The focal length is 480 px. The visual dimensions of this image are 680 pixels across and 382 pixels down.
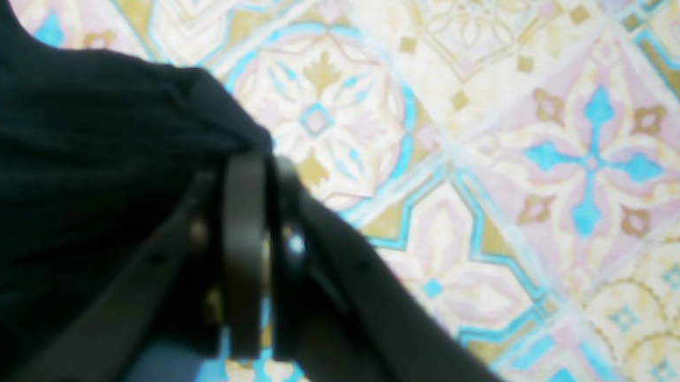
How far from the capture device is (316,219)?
96mm

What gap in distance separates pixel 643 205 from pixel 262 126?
173mm

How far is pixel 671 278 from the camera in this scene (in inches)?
9.38

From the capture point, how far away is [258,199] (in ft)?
0.320

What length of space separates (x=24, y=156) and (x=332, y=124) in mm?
130

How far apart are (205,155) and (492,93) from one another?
0.432 ft

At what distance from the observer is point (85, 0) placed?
203mm

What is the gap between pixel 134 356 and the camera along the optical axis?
59 millimetres

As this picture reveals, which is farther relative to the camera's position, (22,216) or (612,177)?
(612,177)

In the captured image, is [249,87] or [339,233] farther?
[249,87]

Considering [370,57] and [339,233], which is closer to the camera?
[339,233]

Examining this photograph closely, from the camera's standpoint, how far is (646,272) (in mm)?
236

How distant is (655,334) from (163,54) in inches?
9.84

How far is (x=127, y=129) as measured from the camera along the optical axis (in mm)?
185

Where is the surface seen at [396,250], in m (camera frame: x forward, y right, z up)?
(0.217, 0.024, -0.026)

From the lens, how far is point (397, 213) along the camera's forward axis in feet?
0.718

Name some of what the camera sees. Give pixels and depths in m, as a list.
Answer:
- table (483, 77): 0.233 m

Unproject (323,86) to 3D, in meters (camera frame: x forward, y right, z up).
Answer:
(0.219, -0.009, 0.046)
